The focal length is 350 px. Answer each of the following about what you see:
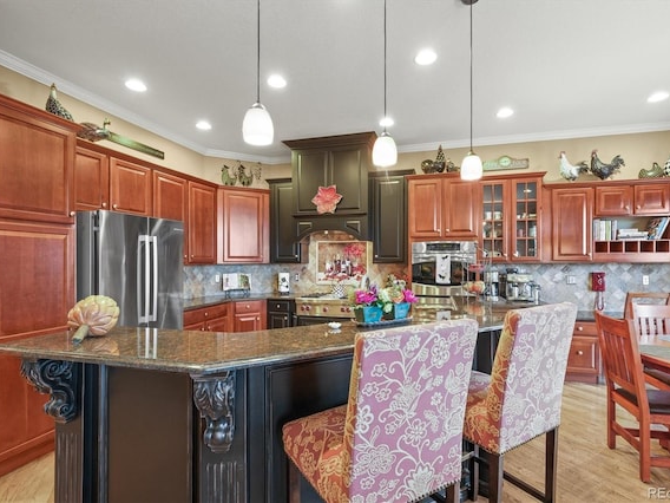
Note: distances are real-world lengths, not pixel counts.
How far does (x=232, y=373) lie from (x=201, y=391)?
14 cm

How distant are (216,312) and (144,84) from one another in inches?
97.5

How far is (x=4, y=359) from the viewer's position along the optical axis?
7.51 feet

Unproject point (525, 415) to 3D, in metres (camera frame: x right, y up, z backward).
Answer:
(0.87, -0.75, -1.59)

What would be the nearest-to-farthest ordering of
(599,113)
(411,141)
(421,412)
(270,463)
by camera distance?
(421,412), (270,463), (599,113), (411,141)

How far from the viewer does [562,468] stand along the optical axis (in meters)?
2.29

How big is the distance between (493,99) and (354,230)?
2.09m

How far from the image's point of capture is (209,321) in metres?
4.16

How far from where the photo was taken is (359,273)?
16.2 feet

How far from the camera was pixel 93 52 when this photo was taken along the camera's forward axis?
2715 millimetres

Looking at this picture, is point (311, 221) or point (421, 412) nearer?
point (421, 412)

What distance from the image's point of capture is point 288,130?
14.0 feet

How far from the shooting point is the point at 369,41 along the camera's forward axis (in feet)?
8.22

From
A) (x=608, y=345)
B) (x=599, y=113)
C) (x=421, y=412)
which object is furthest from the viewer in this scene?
(x=599, y=113)

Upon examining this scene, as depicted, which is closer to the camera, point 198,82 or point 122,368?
point 122,368

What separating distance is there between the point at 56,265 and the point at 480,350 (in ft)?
9.71

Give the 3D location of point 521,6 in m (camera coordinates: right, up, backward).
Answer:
(1.15, 1.50, -2.12)

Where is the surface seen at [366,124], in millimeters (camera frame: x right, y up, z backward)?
(368, 1466, -4072)

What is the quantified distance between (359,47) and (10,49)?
2583mm

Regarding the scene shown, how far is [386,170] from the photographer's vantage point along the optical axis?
4.53 m

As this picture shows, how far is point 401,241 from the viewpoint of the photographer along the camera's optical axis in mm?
4449

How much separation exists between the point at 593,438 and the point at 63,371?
3.46m

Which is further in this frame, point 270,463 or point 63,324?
point 63,324
